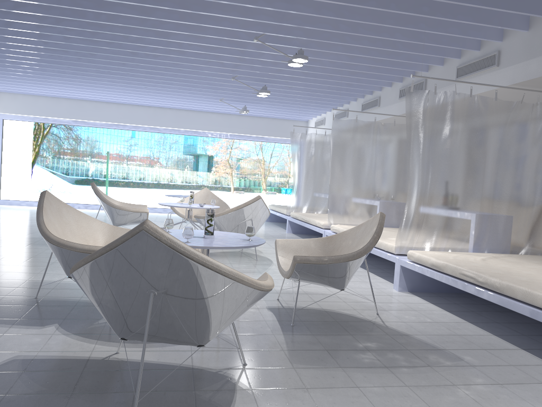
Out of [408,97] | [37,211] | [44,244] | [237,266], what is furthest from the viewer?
[44,244]

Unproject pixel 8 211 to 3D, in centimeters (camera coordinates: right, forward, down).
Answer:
(-513, 915, 15)

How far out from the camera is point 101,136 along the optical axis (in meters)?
12.3

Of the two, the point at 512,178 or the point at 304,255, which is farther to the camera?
the point at 512,178

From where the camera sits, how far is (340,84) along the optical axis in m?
7.24

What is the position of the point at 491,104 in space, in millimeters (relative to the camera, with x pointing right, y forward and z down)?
(2072, 4411, -928)

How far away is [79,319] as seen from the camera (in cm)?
289

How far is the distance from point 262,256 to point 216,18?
9.07 feet

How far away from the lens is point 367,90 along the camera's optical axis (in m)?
7.70

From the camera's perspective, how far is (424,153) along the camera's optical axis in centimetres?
429

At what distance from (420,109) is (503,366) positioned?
96.3 inches

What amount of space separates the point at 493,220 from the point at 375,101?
139 inches

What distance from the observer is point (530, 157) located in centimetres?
454

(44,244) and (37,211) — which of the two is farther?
(44,244)

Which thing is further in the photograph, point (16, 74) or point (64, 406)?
point (16, 74)

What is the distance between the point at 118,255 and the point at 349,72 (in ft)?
17.9

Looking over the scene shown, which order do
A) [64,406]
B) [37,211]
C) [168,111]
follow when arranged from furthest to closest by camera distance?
[168,111]
[37,211]
[64,406]

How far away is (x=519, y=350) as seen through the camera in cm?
287

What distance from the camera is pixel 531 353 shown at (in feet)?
9.30

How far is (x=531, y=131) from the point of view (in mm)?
4538

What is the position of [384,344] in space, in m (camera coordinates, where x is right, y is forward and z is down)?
(0.68, 2.81, 0.84)

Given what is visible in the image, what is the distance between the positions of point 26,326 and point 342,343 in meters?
1.83

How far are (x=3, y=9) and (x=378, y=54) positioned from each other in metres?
4.01
